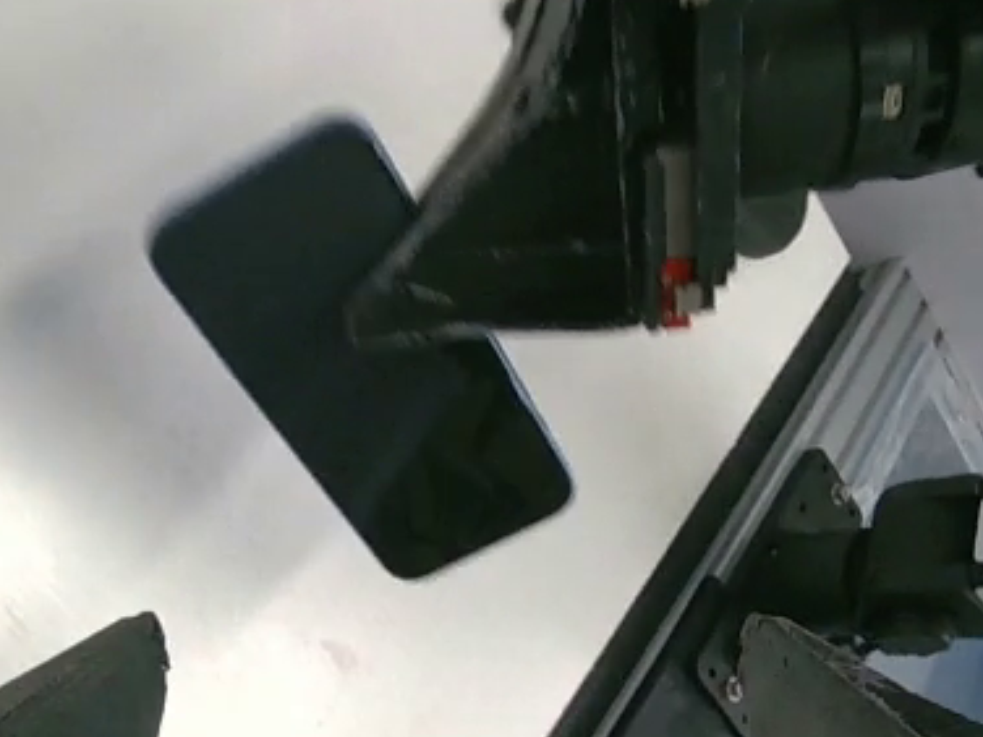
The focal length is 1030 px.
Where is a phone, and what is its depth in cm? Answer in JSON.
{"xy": [424, 440], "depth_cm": 31.5}
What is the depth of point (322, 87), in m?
0.473
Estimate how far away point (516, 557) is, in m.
0.522
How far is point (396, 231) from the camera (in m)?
0.279
